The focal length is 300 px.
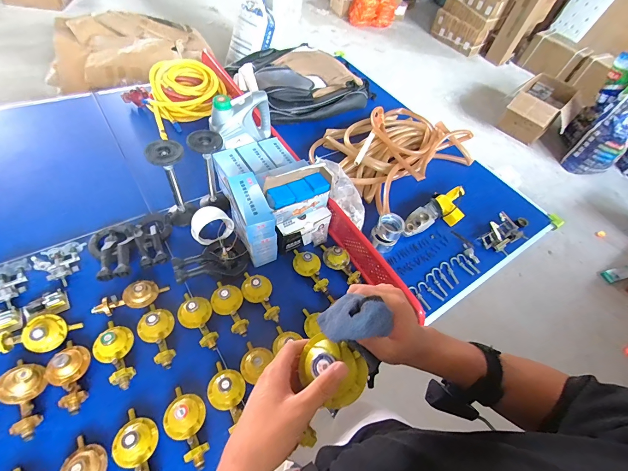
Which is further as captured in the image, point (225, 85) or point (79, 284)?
point (225, 85)

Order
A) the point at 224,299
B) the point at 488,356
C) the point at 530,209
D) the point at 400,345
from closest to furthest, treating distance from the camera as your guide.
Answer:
the point at 400,345 < the point at 488,356 < the point at 224,299 < the point at 530,209

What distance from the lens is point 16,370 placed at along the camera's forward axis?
667mm

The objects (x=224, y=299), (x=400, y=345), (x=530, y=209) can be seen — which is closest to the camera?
(x=400, y=345)

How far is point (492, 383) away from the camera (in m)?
0.396

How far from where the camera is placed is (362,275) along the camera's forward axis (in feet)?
3.158

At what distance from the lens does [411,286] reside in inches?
39.25

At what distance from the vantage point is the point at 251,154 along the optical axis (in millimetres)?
1028

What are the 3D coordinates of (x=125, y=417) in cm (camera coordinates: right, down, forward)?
(-42.9, 41.3, 68.6)

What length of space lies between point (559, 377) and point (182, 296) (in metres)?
0.843

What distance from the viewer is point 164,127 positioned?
49.83 inches

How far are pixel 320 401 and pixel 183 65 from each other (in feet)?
5.022

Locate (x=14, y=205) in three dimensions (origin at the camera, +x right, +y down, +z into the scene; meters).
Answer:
(-0.933, -0.094, 0.942)

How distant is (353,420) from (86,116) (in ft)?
4.915

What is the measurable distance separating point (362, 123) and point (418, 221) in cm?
54.3

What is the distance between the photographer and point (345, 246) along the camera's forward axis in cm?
100.6

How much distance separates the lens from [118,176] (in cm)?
108.3

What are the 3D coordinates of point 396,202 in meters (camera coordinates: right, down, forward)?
(0.332, -0.133, 1.219)

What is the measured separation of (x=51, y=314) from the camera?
2.429ft

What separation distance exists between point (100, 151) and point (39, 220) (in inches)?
13.17

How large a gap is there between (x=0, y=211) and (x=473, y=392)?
4.329 feet

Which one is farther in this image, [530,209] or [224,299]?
[530,209]

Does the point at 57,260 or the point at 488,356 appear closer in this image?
the point at 488,356
